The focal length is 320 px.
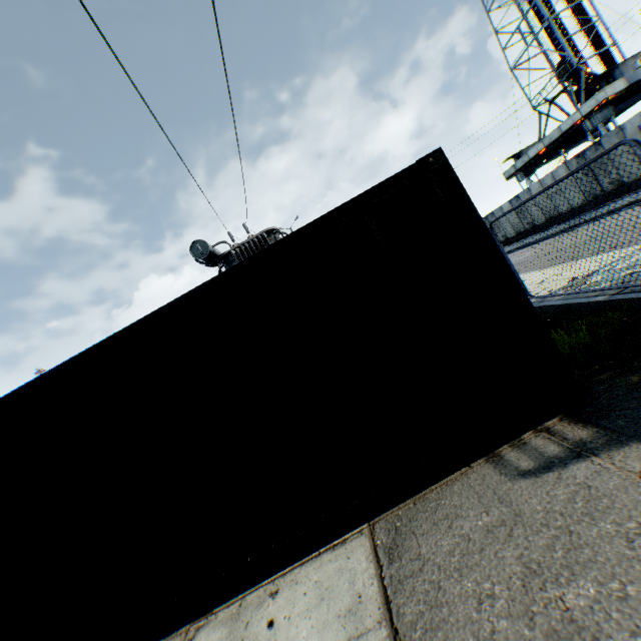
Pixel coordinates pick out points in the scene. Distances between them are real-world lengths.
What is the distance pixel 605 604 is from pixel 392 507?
1849 mm

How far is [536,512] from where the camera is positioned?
239cm

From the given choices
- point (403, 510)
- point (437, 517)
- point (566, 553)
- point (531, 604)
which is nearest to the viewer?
point (531, 604)

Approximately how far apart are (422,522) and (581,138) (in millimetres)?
45566

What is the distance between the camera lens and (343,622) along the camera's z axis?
2.38 metres

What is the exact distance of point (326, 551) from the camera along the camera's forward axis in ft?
10.6

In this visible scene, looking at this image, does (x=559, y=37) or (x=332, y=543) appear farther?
(x=559, y=37)

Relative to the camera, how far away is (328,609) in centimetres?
256

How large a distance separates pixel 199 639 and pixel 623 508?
3690mm

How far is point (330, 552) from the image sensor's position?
3182mm

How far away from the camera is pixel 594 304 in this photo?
5.72m

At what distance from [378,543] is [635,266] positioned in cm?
714

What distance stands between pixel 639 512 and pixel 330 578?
2.37 meters

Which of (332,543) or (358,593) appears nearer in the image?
(358,593)

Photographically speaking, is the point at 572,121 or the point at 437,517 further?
the point at 572,121

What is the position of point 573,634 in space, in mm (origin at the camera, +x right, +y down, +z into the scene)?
(1286, 1597, 1630)

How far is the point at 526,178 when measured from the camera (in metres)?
34.6

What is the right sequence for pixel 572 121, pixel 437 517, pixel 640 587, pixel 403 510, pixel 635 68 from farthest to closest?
pixel 572 121
pixel 635 68
pixel 403 510
pixel 437 517
pixel 640 587

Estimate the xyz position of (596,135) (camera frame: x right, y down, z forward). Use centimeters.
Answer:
(2992, -2004, 3475)

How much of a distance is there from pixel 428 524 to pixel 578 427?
1.66 m

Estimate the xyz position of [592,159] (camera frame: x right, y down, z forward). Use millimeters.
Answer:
(3854, -2279, 4543)

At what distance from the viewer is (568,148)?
3450cm

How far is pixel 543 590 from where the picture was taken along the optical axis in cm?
188
